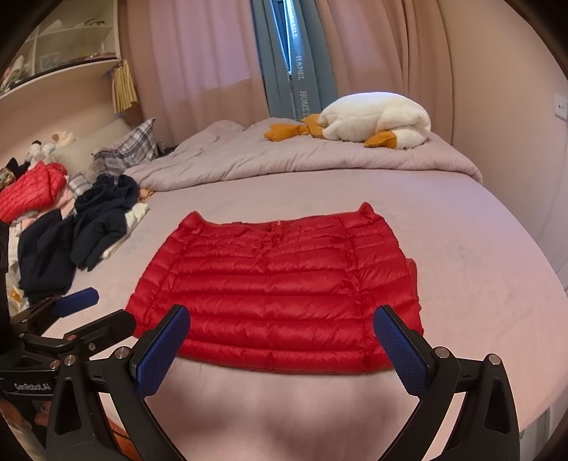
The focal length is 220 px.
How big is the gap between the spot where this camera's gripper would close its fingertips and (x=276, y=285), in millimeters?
130

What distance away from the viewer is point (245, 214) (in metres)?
0.581

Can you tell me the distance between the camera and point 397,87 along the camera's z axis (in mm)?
988

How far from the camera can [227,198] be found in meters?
0.679

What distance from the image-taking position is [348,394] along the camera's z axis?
0.208m

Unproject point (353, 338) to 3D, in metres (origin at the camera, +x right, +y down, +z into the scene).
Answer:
(0.074, 0.099, 0.207)

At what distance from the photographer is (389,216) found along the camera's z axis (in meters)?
0.475

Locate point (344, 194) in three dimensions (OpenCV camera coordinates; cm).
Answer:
(17.0, -13.8, 58.4)

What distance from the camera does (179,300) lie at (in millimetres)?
270

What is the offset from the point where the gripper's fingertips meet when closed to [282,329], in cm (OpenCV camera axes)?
(-0.2, 5.4, 9.2)

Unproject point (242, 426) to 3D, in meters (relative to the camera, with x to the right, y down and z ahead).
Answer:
(-0.048, 0.218, 0.191)

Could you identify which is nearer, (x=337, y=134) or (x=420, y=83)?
(x=337, y=134)

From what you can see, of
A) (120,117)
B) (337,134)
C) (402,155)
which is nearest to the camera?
(402,155)

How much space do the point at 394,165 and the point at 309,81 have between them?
887mm

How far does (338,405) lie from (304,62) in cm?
153.9

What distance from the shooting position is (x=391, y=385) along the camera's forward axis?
0.661ft

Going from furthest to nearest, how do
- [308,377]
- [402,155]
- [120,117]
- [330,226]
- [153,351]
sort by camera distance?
[120,117]
[402,155]
[330,226]
[308,377]
[153,351]

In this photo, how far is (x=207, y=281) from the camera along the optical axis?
11.06 inches

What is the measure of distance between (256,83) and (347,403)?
1.551 metres

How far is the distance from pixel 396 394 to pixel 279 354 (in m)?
0.155

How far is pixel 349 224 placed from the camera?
349 mm

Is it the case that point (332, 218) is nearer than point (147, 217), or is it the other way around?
point (332, 218)

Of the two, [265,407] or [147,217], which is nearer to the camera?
[265,407]

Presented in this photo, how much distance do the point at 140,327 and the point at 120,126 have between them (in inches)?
68.44

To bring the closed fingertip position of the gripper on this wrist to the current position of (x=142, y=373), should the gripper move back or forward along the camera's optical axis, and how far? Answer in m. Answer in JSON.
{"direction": "back", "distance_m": 0.071}

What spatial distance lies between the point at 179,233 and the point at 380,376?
0.403 meters

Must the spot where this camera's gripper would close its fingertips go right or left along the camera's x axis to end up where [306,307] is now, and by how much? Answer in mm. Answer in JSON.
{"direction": "right", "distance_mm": 24}
